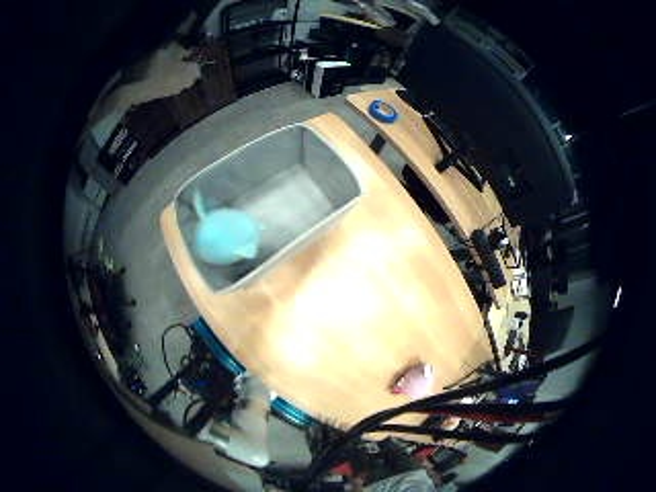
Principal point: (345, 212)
what's the real distance the grey rectangular container at (335, 179) to the table at (359, 308)
343 millimeters.
distance camera the table at (359, 308)
387 millimeters.
What's the distance to the grey rectangular container at (335, 179) from the camera position?
357 millimeters.
